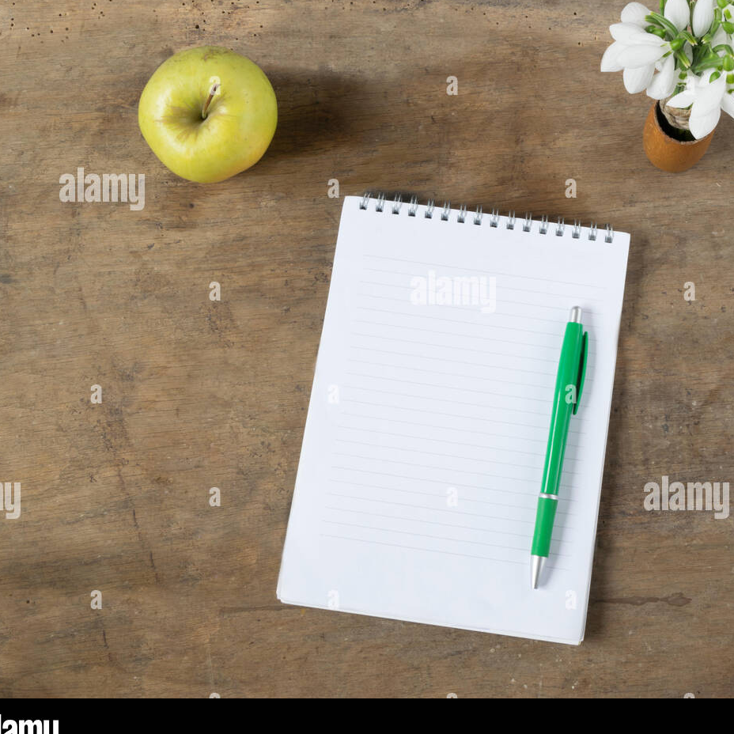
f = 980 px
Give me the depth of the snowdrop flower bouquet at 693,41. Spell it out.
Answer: forty-one centimetres
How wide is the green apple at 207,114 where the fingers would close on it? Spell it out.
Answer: seven centimetres
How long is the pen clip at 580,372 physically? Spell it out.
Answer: four centimetres
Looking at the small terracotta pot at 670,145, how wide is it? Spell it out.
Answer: three centimetres
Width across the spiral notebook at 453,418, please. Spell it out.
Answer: fifteen centimetres
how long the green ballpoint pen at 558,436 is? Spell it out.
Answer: fourteen centimetres
